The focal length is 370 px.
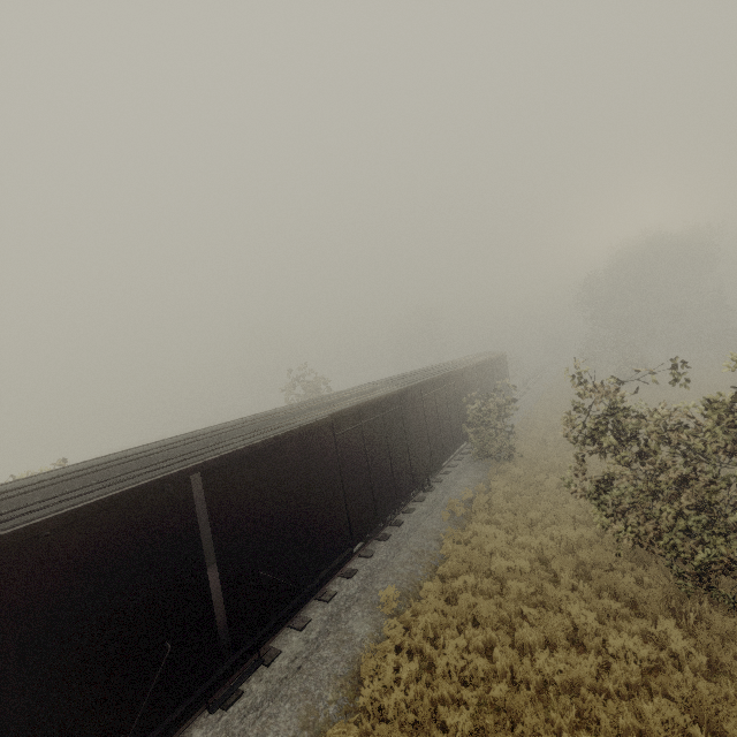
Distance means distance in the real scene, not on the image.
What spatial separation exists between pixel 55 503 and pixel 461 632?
8599 mm

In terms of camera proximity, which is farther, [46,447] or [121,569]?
[46,447]

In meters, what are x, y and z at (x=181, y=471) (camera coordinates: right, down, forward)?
(-3.06, 1.68, 6.02)

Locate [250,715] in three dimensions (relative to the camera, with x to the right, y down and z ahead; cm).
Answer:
(-218, 641, 680)

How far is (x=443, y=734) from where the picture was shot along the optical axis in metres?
6.52

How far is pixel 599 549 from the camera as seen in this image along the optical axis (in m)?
9.97

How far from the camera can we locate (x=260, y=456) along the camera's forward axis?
759 cm

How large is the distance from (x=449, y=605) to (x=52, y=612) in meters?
7.82

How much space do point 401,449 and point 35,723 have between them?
9929mm

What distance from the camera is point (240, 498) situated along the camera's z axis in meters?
7.05

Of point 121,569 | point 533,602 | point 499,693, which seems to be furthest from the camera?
point 533,602

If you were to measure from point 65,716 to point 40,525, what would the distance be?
7.90 feet

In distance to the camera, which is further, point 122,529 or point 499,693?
point 499,693

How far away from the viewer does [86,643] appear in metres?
4.82

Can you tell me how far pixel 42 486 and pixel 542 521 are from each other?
44.3 ft

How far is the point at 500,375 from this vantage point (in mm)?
26797

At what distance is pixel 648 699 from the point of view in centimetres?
653

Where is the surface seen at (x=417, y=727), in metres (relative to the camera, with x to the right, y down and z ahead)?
(0.85, 6.20, 6.37)

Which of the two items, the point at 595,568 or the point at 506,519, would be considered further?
the point at 506,519

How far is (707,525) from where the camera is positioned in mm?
7348

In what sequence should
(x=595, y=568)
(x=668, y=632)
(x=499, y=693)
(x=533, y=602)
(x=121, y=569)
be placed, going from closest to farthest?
(x=121, y=569), (x=499, y=693), (x=668, y=632), (x=533, y=602), (x=595, y=568)

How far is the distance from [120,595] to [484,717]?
6480 mm

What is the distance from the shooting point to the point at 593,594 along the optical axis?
347 inches
